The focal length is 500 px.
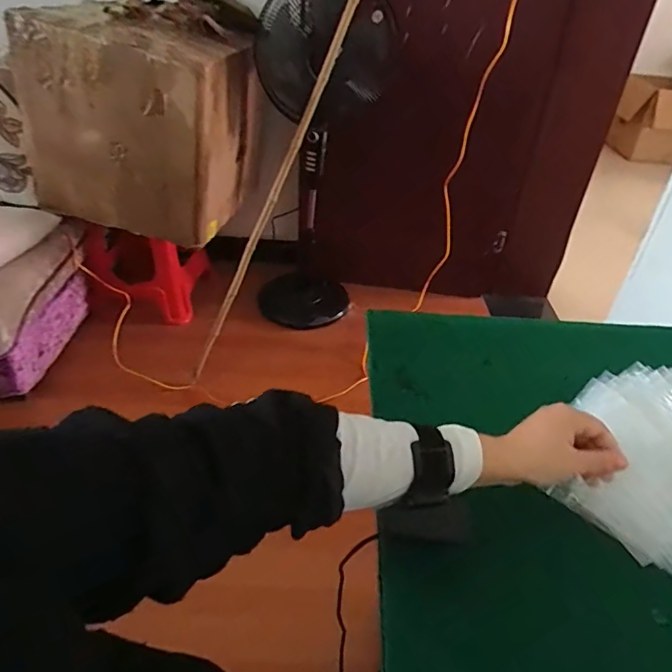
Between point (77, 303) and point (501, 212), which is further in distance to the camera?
point (501, 212)

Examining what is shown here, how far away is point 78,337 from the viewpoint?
1.69 metres

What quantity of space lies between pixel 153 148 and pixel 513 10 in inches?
41.69

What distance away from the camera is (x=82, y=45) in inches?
45.80

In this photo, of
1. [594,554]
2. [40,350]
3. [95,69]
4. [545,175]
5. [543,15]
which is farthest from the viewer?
[545,175]

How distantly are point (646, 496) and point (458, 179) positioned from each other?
1.43m

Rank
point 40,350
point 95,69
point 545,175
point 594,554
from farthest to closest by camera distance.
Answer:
point 545,175, point 40,350, point 95,69, point 594,554

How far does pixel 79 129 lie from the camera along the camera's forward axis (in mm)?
1332

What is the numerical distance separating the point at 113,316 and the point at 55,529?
141.2 cm

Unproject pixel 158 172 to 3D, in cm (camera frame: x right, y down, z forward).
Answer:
(-48.3, -44.8, 137.0)

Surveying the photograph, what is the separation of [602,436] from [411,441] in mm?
184

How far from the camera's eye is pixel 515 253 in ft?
6.35

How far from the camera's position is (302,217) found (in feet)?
5.83

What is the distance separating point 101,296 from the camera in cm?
170.0

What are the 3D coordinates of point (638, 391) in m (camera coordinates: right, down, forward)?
(0.330, 0.060, 0.536)

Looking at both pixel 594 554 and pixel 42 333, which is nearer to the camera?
pixel 594 554

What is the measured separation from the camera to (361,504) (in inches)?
16.27

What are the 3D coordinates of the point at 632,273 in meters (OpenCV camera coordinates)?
(0.643, -0.136, 1.056)

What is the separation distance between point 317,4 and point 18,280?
1061mm

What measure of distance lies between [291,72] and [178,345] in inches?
37.63

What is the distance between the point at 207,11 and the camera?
1.37 meters

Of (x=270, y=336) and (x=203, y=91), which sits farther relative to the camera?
(x=270, y=336)

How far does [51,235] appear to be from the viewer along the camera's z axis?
1.48m
